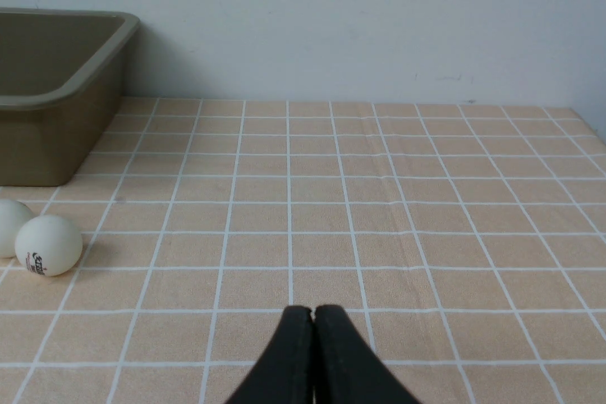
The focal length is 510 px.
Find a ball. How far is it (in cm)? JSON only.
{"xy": [50, 244], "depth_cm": 32.2}
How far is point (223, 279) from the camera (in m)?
0.34
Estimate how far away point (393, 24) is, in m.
0.53
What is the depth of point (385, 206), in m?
0.41
